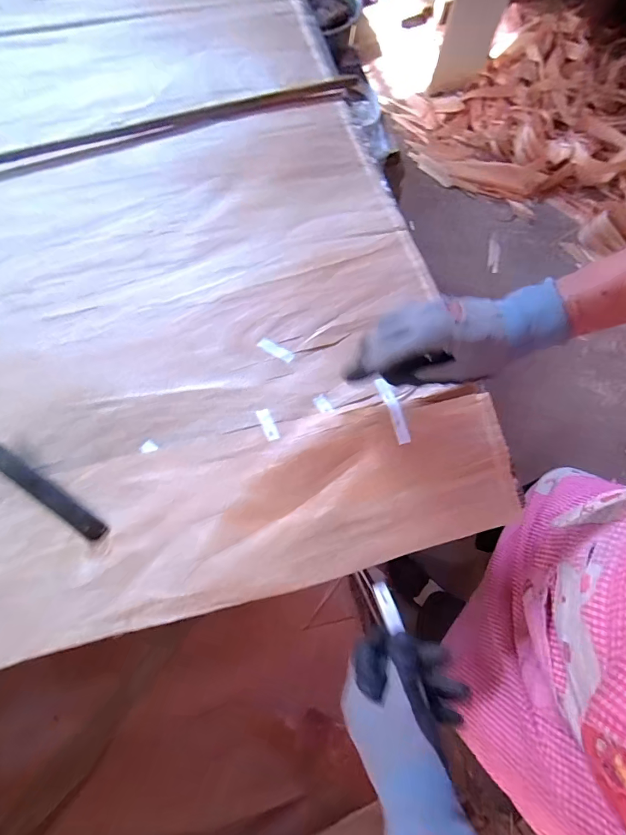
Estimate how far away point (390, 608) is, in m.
0.36
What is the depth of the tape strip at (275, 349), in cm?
45.4
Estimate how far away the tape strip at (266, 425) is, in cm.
42.1
